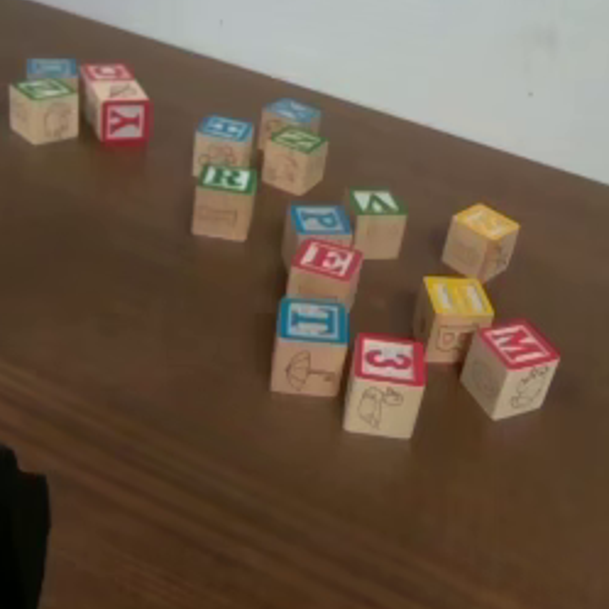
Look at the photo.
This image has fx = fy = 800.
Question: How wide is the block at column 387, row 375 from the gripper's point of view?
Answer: 0.030 m

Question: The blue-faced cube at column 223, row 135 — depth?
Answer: 0.486 m

